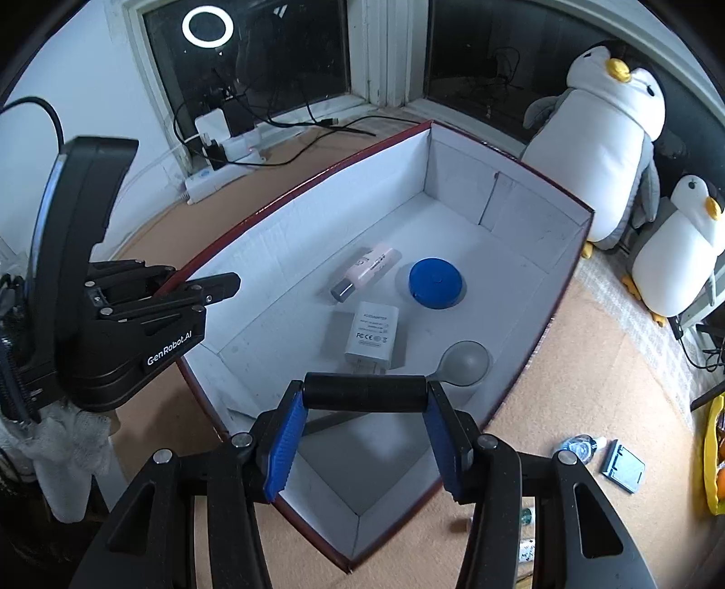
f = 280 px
**Relative to the black cylinder at pixel (364, 393), how far back does the blue round lid at pixel (434, 282) sit?**
About 130 mm

**Relative to the grey spoon at pixel (466, 362), how far back does the pink tube at pixel (369, 267) sit?**
About 41 mm

**Relative to the white plug adapter at pixel (373, 338), how far back does the white power strip at pixel (222, 174) sit?**
About 128 mm

**Relative to the surface at (251, 258), how far back does the surface at (428, 339) sit?**
About 41 mm

